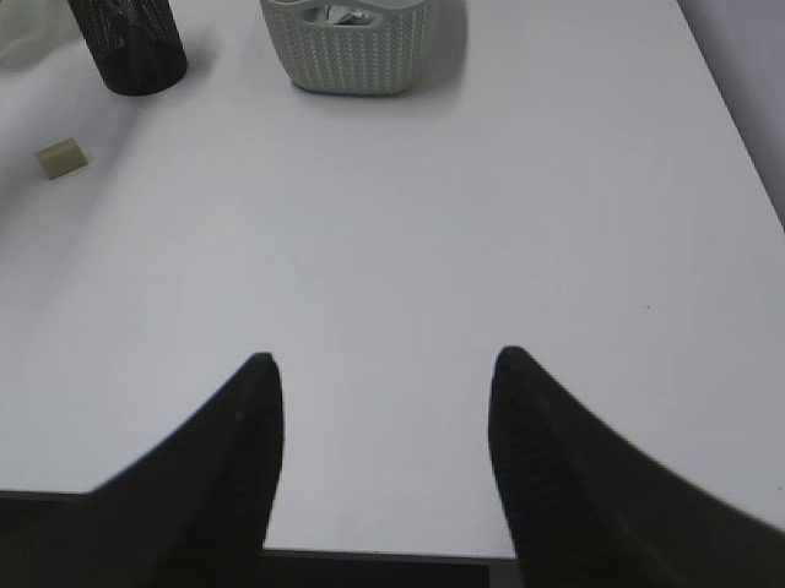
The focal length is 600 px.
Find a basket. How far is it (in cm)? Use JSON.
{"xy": [374, 58], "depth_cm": 49.2}
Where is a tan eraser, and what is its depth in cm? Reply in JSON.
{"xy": [64, 158], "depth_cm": 47.1}
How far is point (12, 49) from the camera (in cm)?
57.8
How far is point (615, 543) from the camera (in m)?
0.063
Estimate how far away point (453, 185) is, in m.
0.459
